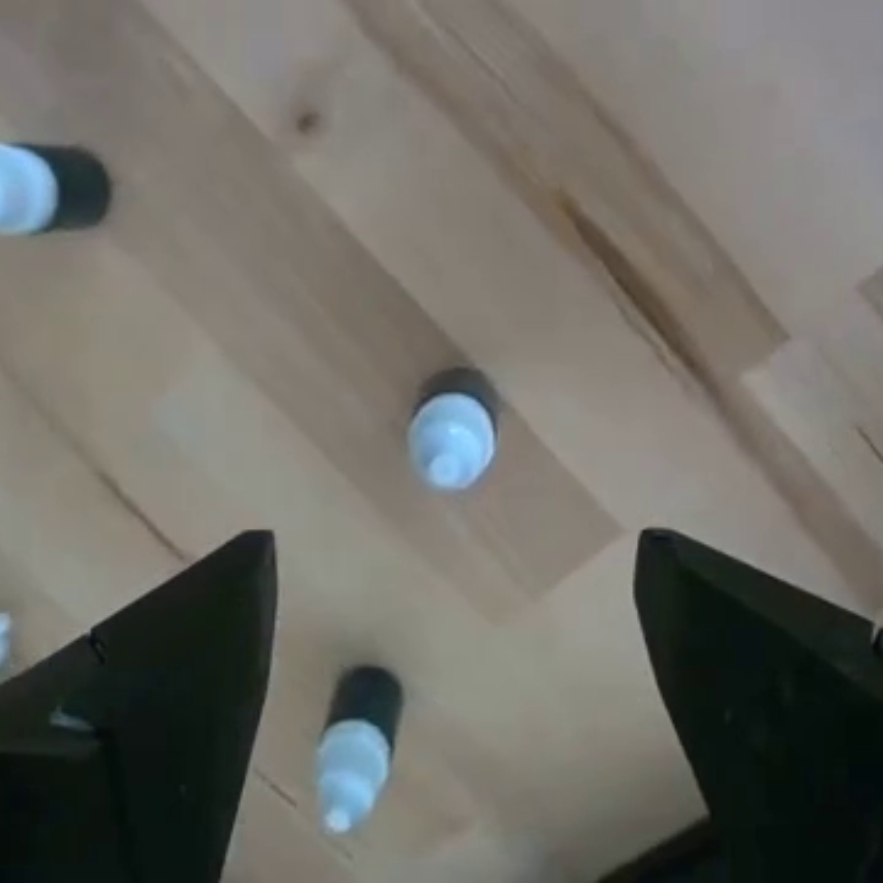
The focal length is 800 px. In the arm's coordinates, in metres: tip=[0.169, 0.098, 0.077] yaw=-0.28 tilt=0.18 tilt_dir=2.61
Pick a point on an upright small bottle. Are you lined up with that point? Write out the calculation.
Upright small bottle: at (452, 435)
Where the gripper would land: (497, 446)
Error right in the picture ≈ -0.008 m
Error up in the picture ≈ 0.004 m
Picture right, in the arm's axes = (cos(yaw), sin(yaw)) = (cos(-0.28), sin(-0.28)) = (0.961, -0.276)
Picture up, in the arm's axes = (-sin(yaw), cos(yaw)) = (0.276, 0.961)
Move = error right × picture right + error up × picture up = -0.008 × (0.961, -0.276) + 0.004 × (0.276, 0.961) = (-0.007, 0.006) m
Target = tip + move = (0.169, 0.098) + (-0.007, 0.006) = (0.162, 0.104) m
Length of the move = √((-0.007)² + 0.006²) = 0.009 m
Lined up (within 0.02 m)? 0.009 < 0.02, so yes
